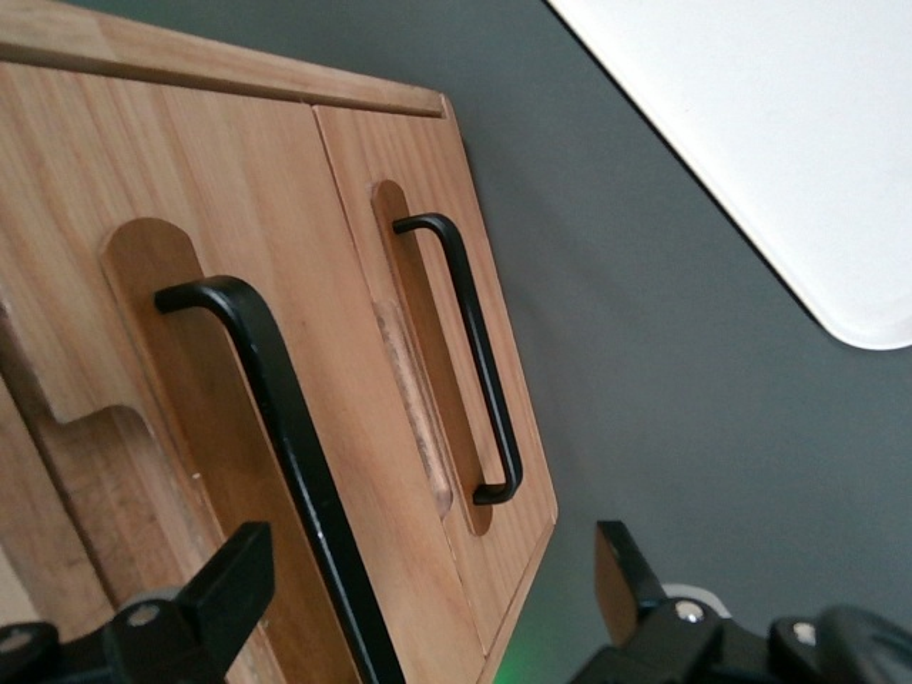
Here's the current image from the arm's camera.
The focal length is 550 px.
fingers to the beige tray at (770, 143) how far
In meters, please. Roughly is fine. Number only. 0.31
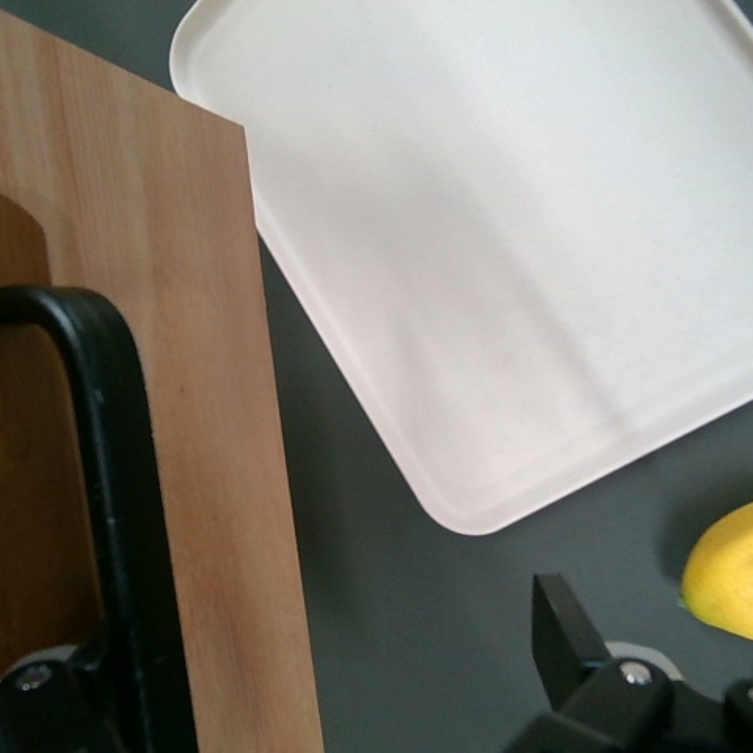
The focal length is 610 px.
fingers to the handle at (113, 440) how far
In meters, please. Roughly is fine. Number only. 0.07
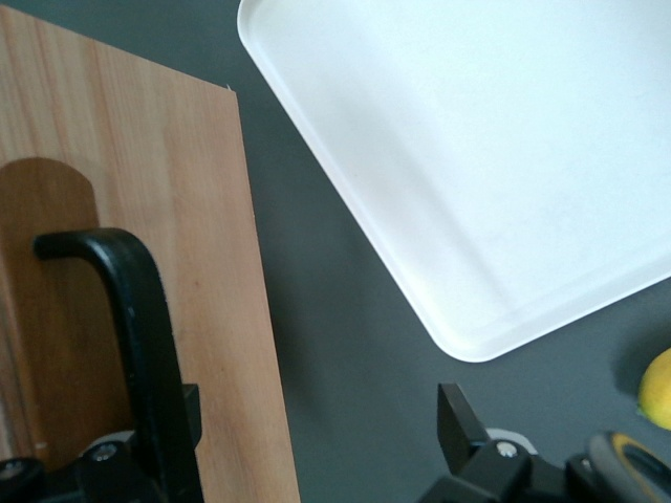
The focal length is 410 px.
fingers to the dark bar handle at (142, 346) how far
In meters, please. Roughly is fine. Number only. 0.07
